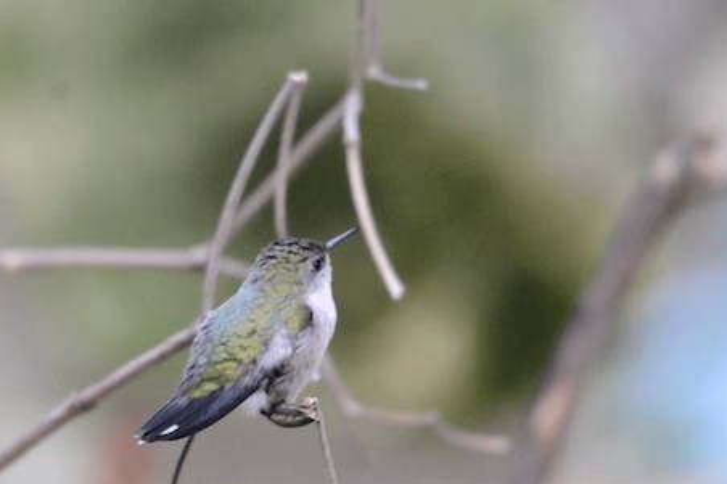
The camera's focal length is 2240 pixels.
Input: Give me the width of the small bird near (258, 344), please.
Output: Around 1.4 in, I'd say.
Input: What's the distance to the small bird near (258, 344) from the camera position?
Output: About 22.8 in.
